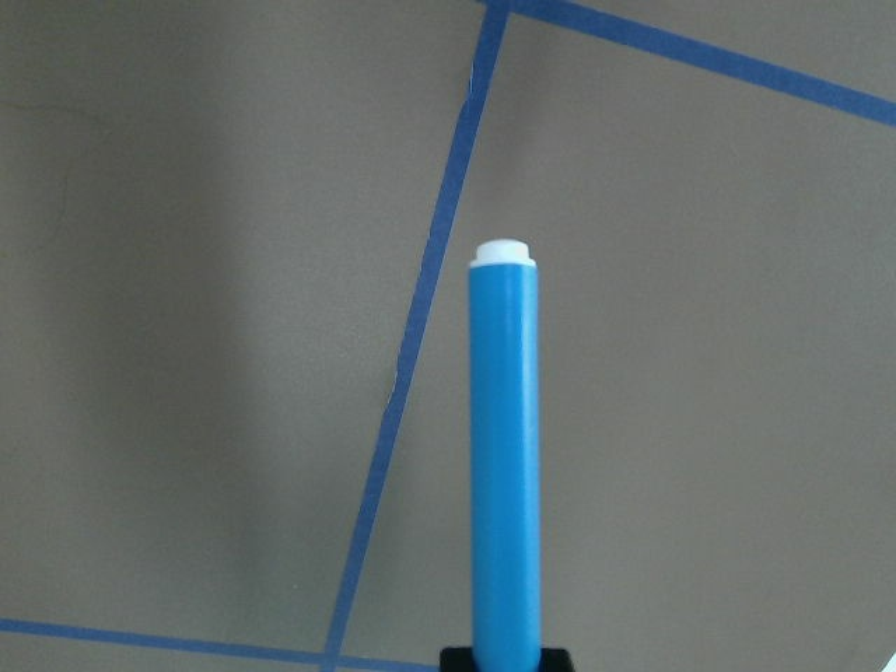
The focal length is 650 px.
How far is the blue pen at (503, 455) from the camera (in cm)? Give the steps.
Physical size ~ 1.3 cm
Edge pixels: (472, 456), (536, 455)
Apparent size = sqrt((536 - 472)**2 + (456 - 455)**2) = 64 px
Distance = focal length * physical size / apparent size = 650 * 1.3 / 64 = 13.2 cm
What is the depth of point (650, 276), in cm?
33.2
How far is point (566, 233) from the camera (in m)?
0.32
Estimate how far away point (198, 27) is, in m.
0.27
